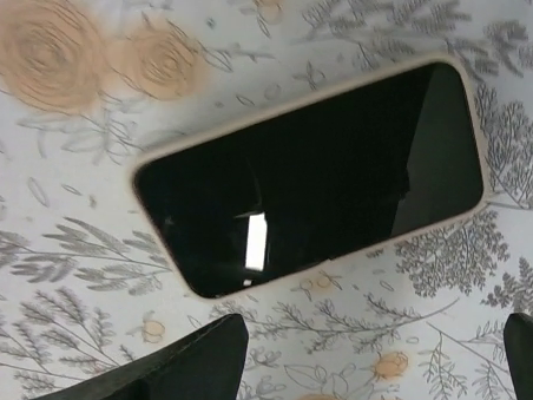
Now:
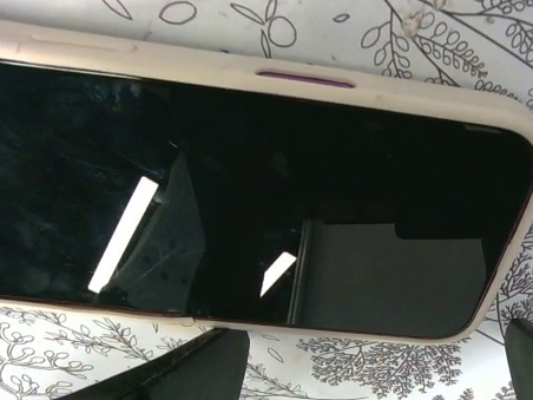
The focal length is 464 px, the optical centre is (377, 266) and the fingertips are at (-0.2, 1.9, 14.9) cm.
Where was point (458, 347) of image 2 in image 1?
[494, 224]
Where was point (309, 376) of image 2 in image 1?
[414, 296]
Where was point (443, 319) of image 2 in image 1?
[468, 193]
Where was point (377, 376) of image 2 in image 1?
[457, 275]
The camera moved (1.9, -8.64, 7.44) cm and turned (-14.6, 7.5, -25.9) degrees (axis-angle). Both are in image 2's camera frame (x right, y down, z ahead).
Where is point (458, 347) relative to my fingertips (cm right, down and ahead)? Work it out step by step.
Match in image 1: (494, 224)
Lens distortion: small
Corrected for the turn = (494, 224) rotated by (14.6, -7.5, 25.9) degrees = (470, 150)
Shift in y = 150 − 347 = -197 px
Pixels from centre = 150 − 266 = -116 px
Depth = (focal length × move down − pixels from centre × move ahead) / shift = (464 × (-8.64) − (-116) × 7.44) / (-197) = (-4008.96 − (-863.04)) / (-197) = -3145.92 / (-197) = 16.0 cm
Right of the camera = (x − centre x) × depth / focal length = (458 − 377) × 16.0 / 464 = 2.8 cm
Down from the camera = (y − centre y) × depth / focal length = (347 − 266) × 16.0 / 464 = 2.8 cm
From the fingertips = (right, down, depth) − fingertips = (2.8, 2.8, 16.0) − (-0.2, 1.9, 14.9) = (3.0, 0.9, 1.1) cm
Would closing now pinch that exact spot? maybe
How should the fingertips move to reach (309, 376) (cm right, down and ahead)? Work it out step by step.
Match in image 1: (414, 296)
Lens distortion: small
Corrected for the turn = (414, 296) rotated by (14.6, -7.5, 25.9) degrees = (365, 180)
Shift in y = 180 − 376 = -196 px
Pixels from centre = 180 − 266 = -86 px
Depth = (focal length × move down − pixels from centre × move ahead) / shift = (464 × (-8.64) − (-86) × 7.44) / (-196) = (-4008.96 − (-639.84)) / (-196) = -3369.12 / (-196) = 17.2 cm
Right of the camera = (x − centre x) × depth / focal length = (309 − 377) × 17.2 / 464 = -2.5 cm
Down from the camera = (y − centre y) × depth / focal length = (376 − 266) × 17.2 / 464 = 4.1 cm
From the fingertips = (right, down, depth) − fingertips = (-2.5, 4.1, 17.2) − (-0.2, 1.9, 14.9) = (-2.3, 2.2, 2.3) cm
Would closing now pinch that exact spot? no
